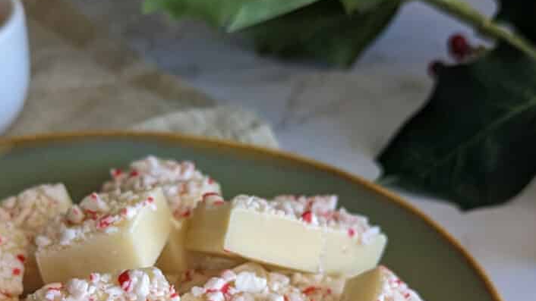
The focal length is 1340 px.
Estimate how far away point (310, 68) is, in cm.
42.1
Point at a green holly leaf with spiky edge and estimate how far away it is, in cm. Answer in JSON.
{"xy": [482, 130], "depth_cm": 34.9}
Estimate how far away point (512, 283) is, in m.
0.334
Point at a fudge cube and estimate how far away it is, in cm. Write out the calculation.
Location: (289, 233)
Edge pixels: (191, 223), (384, 244)
Span in the image = √((384 - 191)² + (244 - 223)²) = 194 px
Physical span ≈ 4.2 cm
Distance from the camera = focal length · physical span / span in the image = 1340 · 4.2 / 194 = 29.0 cm
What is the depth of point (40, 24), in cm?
43.9
